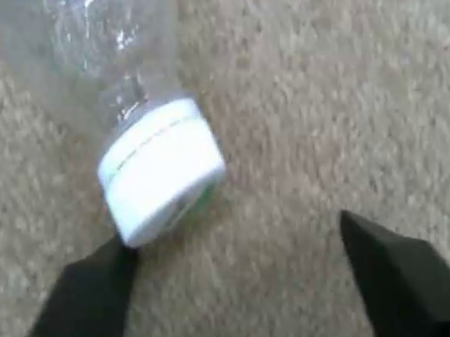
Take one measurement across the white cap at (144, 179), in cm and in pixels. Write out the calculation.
True span ≈ 3.3 cm
Edges: (106, 202), (213, 139)
Span in the image = √((213 − 106)² + (202 − 139)²) = 124 px
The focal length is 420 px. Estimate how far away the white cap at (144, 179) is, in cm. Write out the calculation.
Distance = focal length × true span ÷ span in the image = 420 × 3.3 ÷ 124 = 11.2 cm
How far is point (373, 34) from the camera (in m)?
0.157
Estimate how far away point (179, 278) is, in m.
0.125
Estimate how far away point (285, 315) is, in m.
0.126
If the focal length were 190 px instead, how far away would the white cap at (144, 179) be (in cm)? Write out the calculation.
Distance = focal length × true span ÷ span in the image = 190 × 3.3 ÷ 124 = 5.1 cm
